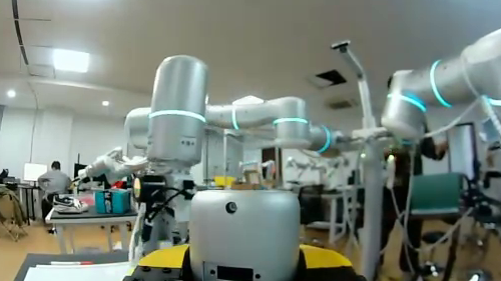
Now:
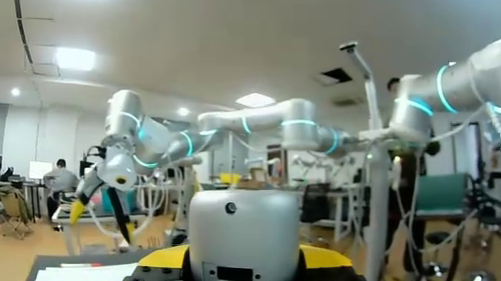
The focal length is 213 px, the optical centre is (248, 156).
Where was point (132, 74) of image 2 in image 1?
[128, 75]
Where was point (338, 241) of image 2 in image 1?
[333, 243]
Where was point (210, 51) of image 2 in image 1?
[205, 53]
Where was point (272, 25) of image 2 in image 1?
[266, 27]
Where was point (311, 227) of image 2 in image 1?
[305, 229]
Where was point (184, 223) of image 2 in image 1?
[178, 225]
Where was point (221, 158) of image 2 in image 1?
[216, 160]
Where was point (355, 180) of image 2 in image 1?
[349, 182]
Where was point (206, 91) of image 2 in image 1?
hidden
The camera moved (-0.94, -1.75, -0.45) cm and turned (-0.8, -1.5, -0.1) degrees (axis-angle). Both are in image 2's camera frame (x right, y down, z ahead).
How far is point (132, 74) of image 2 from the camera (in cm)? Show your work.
Same point in image 1: (128, 75)
Lens distortion: too large to triangulate
Estimated depth ≈ 296.3 cm
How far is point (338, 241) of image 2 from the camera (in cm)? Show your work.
Same point in image 1: (333, 243)
Lens distortion: too large to triangulate
Estimated depth ≈ 268.2 cm
